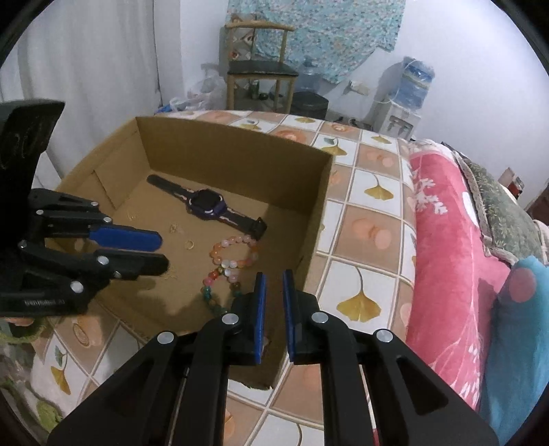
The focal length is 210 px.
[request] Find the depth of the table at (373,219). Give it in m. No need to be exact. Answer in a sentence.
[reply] The table at (373,219) appears at a camera distance of 0.29 m.
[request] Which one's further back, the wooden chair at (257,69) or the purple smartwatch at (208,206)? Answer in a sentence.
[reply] Comparing how far the wooden chair at (257,69) and the purple smartwatch at (208,206) are from the camera, the farther is the wooden chair.
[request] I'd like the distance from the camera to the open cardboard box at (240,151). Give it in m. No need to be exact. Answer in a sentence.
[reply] In camera coordinates, the open cardboard box at (240,151) has a depth of 0.25 m.
